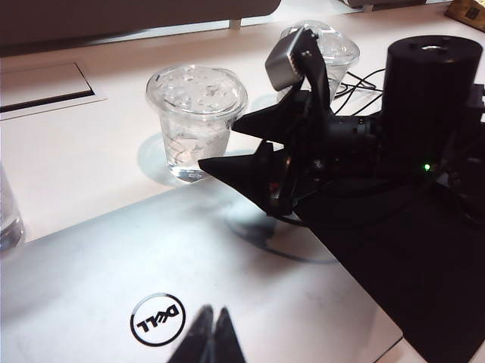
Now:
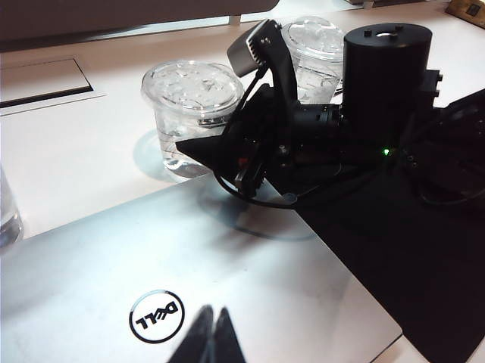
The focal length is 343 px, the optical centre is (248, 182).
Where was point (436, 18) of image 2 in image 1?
[436, 21]
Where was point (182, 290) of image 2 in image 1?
[183, 293]
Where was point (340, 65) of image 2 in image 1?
[339, 69]
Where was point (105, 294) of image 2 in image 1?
[106, 297]
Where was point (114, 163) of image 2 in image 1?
[115, 167]
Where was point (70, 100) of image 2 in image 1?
[70, 105]
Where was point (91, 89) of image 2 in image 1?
[92, 93]
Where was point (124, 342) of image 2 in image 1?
[125, 345]
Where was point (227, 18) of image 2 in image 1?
[228, 22]
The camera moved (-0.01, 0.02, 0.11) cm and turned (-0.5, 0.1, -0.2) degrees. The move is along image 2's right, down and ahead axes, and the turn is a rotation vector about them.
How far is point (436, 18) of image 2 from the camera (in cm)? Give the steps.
Same point in image 1: (436, 21)
Lens distortion: small
Corrected for the turn = (436, 21) rotated by (0.5, -0.1, 0.2) degrees = (437, 18)
Parallax in x = 437 − 436 = 1 px, too small to triangulate
Depth ≈ 90.7 cm
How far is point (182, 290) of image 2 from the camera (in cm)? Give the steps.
Same point in image 1: (183, 293)
Lens distortion: small
Corrected for the turn = (183, 293) rotated by (0.5, -0.1, 0.2) degrees = (182, 290)
Parallax in x = 182 − 182 = 0 px, too small to triangulate
Depth ≈ 27.5 cm
